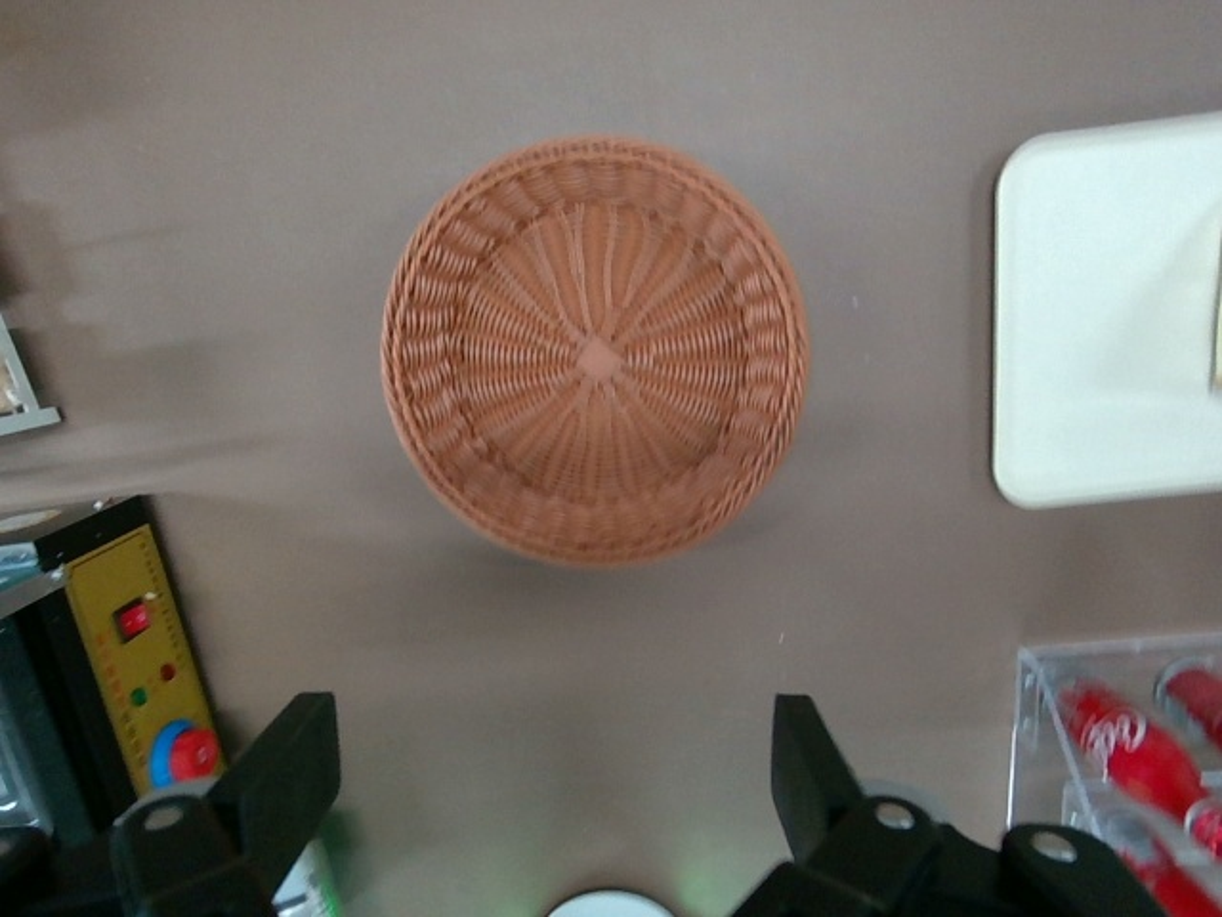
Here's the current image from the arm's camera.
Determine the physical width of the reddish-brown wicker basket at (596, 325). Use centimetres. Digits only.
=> 28.9
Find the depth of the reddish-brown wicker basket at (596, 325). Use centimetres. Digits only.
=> 54.3
